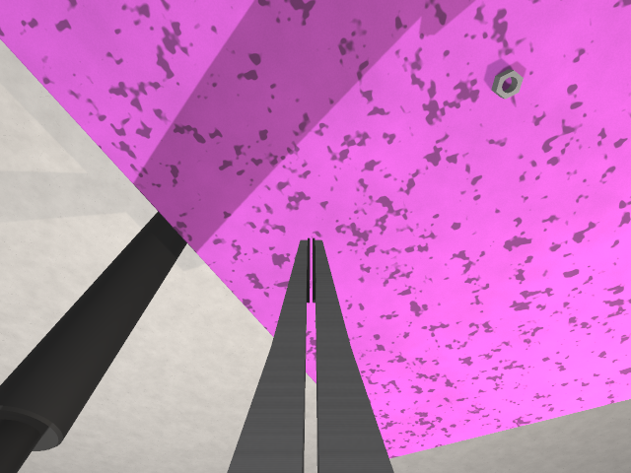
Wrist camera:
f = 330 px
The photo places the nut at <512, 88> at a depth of 189 mm.
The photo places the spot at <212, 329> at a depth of 1194 mm.
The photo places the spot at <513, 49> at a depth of 182 mm.
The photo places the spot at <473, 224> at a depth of 240 mm.
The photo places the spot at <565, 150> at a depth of 211 mm.
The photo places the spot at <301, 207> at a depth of 235 mm.
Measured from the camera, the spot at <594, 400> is 351 mm away.
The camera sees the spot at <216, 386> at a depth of 1374 mm.
